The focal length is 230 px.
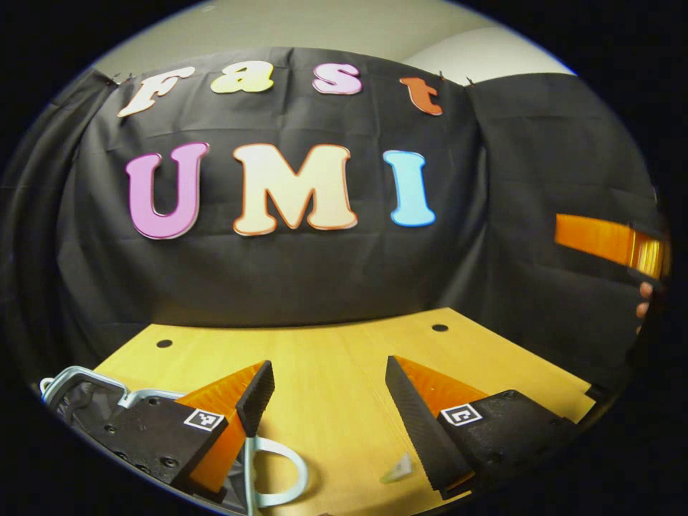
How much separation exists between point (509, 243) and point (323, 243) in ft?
2.33

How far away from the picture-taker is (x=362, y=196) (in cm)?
66.5

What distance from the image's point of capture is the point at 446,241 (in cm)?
76.9

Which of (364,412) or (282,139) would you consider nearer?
(364,412)

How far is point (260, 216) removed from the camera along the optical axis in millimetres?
587

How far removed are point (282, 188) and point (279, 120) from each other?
255mm

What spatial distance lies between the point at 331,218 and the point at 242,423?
2.032ft

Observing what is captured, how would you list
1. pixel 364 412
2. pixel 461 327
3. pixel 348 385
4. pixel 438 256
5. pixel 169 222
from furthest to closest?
pixel 438 256 > pixel 461 327 > pixel 169 222 > pixel 348 385 > pixel 364 412

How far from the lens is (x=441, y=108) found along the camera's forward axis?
707 mm

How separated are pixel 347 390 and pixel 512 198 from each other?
90.8 centimetres

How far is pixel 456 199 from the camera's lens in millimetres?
746

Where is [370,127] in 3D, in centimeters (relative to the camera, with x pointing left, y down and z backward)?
(-9.5, -48.9, -64.1)

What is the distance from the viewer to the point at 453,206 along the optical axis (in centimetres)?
74.7

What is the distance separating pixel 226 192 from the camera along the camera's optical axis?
548 mm

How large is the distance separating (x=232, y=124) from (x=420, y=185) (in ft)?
2.07

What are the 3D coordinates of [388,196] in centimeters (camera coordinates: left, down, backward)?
(-14.0, -21.7, -68.7)

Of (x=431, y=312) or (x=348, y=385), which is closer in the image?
(x=348, y=385)

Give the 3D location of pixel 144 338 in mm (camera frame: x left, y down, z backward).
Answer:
(607, 282, -461)

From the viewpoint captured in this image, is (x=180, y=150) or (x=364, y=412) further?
(x=180, y=150)

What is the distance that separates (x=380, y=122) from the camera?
0.65 metres

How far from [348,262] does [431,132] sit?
639 millimetres

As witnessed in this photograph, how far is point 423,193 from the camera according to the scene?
2.343 ft

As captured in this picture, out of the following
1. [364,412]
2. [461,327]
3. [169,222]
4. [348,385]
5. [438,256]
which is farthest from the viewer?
[438,256]
